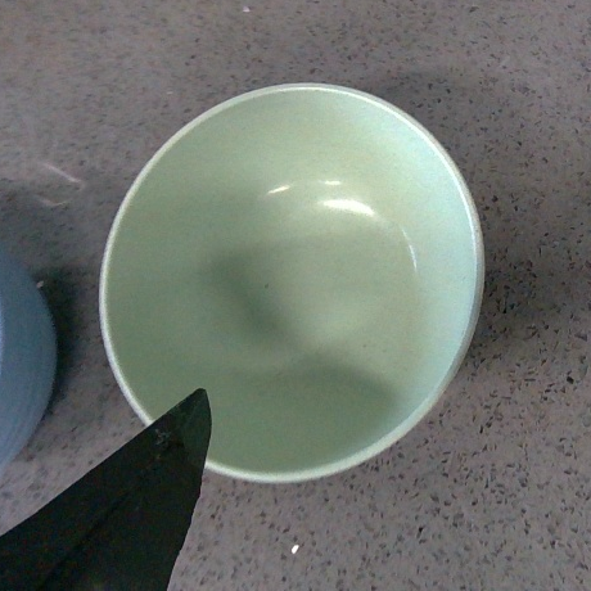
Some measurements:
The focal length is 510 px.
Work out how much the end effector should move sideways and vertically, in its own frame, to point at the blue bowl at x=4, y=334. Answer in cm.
14.5 left and 4.1 down
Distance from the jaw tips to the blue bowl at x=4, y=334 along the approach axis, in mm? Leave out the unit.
81
